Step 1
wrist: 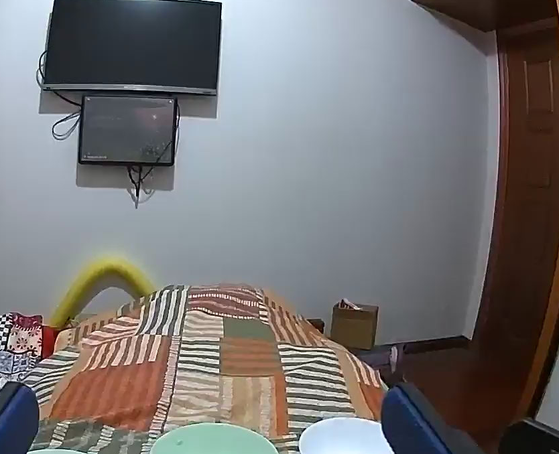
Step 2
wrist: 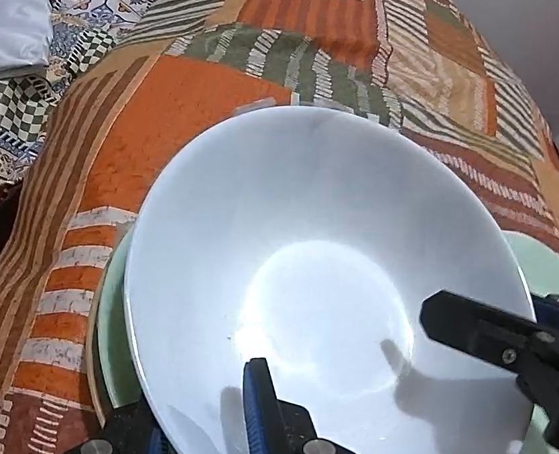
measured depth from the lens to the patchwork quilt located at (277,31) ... 0.40 m.
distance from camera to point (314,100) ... 0.34 m.
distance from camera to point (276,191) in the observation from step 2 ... 0.15 m.
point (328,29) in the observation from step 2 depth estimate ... 0.44 m.
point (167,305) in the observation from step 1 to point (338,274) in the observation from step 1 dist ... 1.26 m.
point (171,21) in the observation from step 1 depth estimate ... 1.55 m.
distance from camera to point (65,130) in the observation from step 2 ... 0.28 m.
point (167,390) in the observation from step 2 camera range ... 0.09 m.
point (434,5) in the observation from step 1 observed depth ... 2.01 m.
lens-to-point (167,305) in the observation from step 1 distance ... 0.91 m.
